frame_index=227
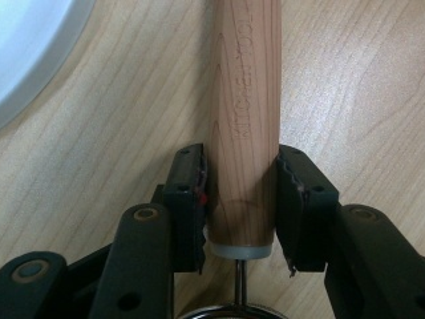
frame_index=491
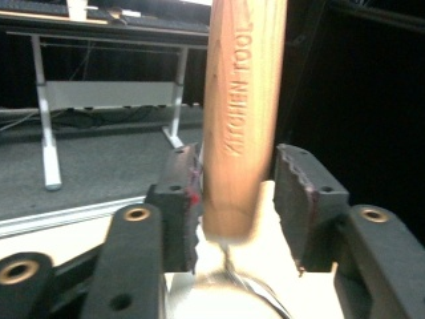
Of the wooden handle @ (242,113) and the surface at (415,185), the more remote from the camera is the surface at (415,185).
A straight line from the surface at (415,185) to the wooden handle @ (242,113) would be one hundred twenty-nine centimetres long.
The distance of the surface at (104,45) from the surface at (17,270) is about one hundred seventy centimetres.
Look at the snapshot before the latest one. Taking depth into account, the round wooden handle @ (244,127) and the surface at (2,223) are nine centimetres apart.
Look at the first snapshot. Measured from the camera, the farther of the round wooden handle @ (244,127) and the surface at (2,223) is the surface at (2,223).
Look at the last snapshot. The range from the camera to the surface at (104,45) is one hundred fifty-three centimetres.
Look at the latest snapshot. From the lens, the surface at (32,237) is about forty-three centimetres away.
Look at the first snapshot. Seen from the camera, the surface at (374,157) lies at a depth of eleven centimetres.
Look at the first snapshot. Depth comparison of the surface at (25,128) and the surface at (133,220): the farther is the surface at (25,128).
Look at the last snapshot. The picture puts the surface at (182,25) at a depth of one hundred twenty-two centimetres.
